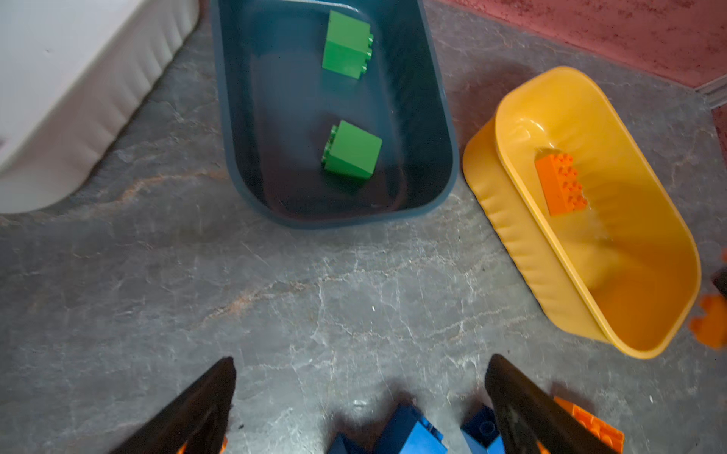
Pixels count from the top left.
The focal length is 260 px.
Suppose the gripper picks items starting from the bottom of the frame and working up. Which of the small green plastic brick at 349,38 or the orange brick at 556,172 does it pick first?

the orange brick

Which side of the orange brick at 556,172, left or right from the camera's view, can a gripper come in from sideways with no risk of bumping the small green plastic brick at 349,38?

right

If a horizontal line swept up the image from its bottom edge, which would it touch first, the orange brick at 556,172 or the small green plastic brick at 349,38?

the orange brick

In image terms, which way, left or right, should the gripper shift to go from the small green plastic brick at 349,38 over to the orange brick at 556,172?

right

